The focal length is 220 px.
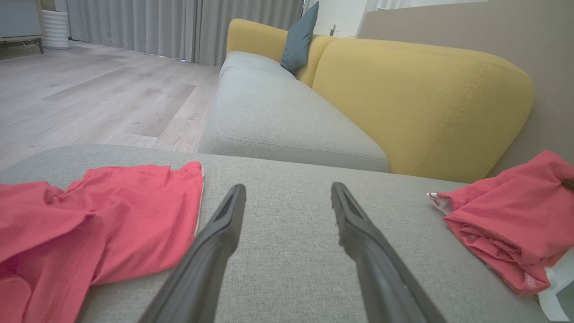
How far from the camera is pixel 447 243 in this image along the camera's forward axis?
0.942ft

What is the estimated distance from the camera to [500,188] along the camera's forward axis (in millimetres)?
307

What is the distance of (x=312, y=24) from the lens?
1.622 meters

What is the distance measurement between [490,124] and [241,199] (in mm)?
766

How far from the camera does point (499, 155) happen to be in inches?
26.09

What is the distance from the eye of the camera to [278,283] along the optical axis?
0.630 ft

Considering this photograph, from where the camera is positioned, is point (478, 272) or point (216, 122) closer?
point (478, 272)

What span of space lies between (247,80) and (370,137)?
0.605 m

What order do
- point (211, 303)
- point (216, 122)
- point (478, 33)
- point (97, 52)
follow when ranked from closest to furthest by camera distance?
point (211, 303) → point (216, 122) → point (478, 33) → point (97, 52)

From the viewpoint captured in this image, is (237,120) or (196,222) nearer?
(196,222)

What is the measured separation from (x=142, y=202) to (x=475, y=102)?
0.737 m

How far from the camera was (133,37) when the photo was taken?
2.908 metres

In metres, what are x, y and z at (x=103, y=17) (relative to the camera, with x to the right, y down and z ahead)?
(-2.422, -2.027, 2.726)

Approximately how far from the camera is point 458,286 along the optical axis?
0.230m

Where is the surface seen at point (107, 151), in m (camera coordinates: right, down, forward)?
(-0.275, -0.031, 0.328)

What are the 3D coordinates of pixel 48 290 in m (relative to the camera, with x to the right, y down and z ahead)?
(-0.149, 0.074, 0.127)

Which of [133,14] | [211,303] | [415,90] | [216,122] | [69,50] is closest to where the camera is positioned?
[211,303]

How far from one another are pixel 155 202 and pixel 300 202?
0.558 feet

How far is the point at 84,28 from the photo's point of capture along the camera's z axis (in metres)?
2.738

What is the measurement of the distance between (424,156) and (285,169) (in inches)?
18.98

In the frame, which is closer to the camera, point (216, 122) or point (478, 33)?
point (216, 122)

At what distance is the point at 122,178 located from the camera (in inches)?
10.11

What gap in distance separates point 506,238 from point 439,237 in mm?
72
